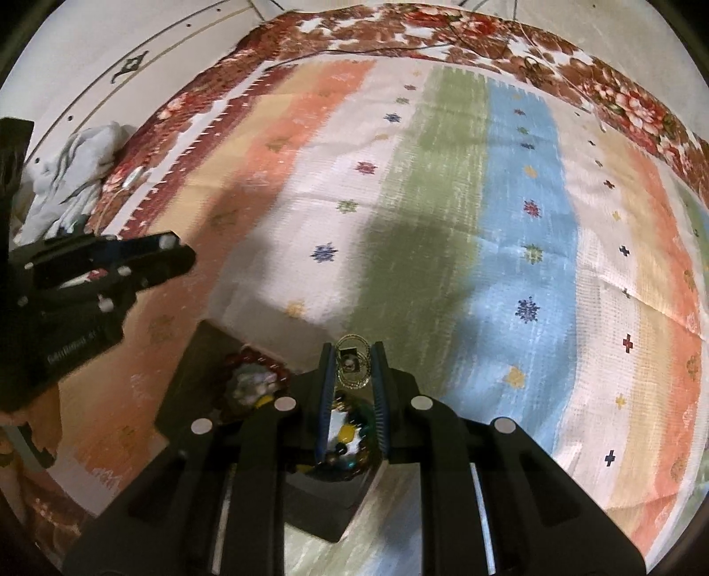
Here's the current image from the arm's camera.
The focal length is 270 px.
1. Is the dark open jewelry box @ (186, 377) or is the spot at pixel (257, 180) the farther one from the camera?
My answer is the spot at pixel (257, 180).
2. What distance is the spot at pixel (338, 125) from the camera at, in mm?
Maybe 327 millimetres.
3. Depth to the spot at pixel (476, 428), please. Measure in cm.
Looks like 6.9 centimetres.
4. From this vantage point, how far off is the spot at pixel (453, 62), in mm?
The depth is 393 millimetres.
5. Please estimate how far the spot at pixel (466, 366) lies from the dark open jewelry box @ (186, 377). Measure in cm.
approx 20.5 centimetres
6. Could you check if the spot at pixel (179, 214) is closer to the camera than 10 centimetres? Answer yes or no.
no
